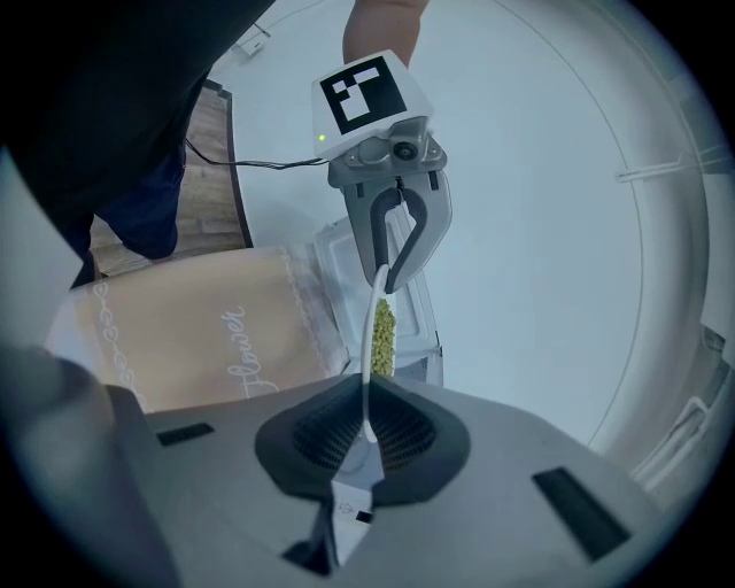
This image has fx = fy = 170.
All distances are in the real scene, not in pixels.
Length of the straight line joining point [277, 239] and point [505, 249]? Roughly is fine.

115 centimetres

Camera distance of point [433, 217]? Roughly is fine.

13 centimetres

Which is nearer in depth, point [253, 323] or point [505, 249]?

point [253, 323]

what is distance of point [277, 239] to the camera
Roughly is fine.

95 centimetres

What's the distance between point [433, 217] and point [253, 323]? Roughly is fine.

30 centimetres

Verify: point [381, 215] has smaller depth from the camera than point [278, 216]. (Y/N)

Y

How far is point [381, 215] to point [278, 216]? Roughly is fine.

99 centimetres

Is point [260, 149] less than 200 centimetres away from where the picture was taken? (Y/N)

Y

